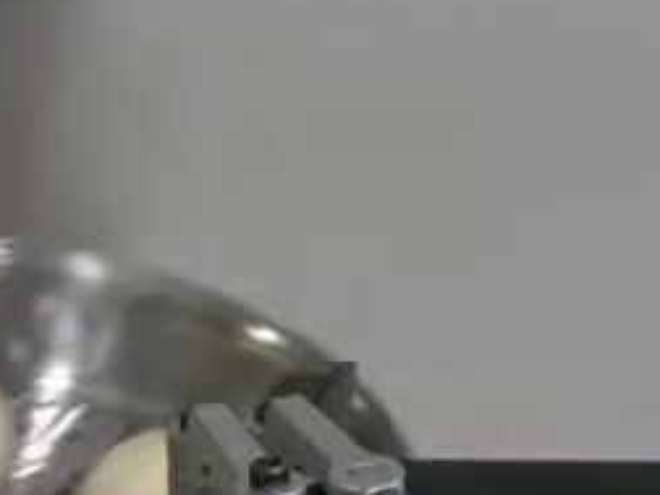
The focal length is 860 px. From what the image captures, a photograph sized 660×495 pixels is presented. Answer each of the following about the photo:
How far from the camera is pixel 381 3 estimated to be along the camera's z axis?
2.373 ft

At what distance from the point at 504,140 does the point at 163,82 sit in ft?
1.681

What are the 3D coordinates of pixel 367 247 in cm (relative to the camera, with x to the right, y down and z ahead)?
(3.4, 0.0, 72.6)

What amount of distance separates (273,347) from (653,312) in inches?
9.19

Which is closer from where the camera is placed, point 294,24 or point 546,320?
point 546,320

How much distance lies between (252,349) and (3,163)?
1010 millimetres

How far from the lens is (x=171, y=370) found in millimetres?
501

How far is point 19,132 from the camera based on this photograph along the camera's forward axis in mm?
1326

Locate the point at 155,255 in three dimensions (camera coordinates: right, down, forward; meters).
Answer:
(-0.186, 0.007, 0.998)

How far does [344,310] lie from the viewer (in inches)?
29.30

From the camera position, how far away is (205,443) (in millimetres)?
173

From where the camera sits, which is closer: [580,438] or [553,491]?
[553,491]

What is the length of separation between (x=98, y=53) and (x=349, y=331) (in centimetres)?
59.8

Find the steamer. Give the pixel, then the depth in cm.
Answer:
(27,281), 48.1 cm

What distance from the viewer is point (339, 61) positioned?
0.764m

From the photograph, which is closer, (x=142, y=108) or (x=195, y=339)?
(x=195, y=339)

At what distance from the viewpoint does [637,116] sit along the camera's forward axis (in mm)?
525

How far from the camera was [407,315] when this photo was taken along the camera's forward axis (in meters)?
0.686
